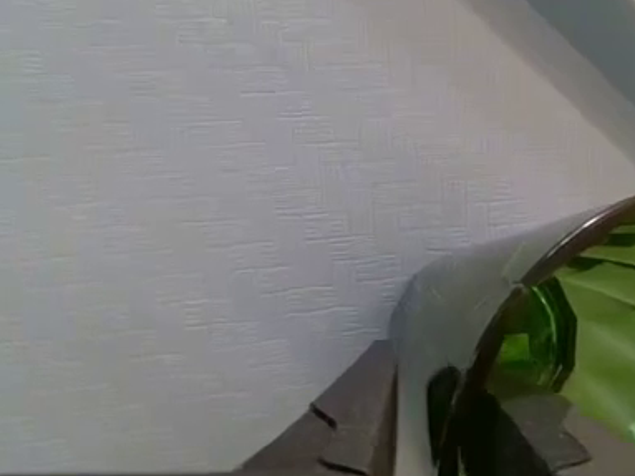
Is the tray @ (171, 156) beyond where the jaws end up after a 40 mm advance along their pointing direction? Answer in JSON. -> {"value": true}
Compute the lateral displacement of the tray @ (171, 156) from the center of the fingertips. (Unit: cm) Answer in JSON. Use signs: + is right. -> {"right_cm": -8}
